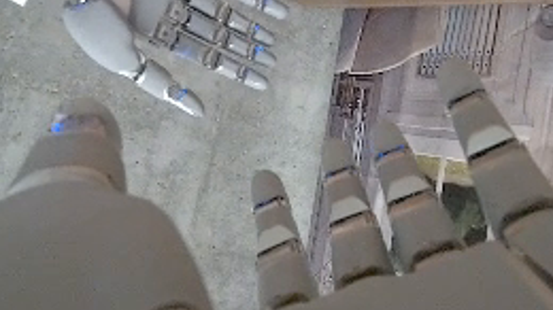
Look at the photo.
Estimate depth: the spot at pixel <220, 117>. Report lengths in centimeters. Reply in plain English.

Along the camera's viewing axis, the spot at pixel <220, 117> is 91.2 centimeters out.

How far off is the spot at pixel <232, 251> from whoever took this picture in centimeters? Reply in plain English.

As far as I can tell, the spot at pixel <232, 251> is 97.5 centimeters from the camera.

depth of the spot at pixel <200, 83>
Report lengths in centimeters. Reply in plain English.

The spot at pixel <200, 83> sits 87.9 centimeters from the camera.

How far does the camera sit from the spot at pixel <403, 113> in centimeters? Reply in plain English.

The spot at pixel <403, 113> sits 79.6 centimeters from the camera.

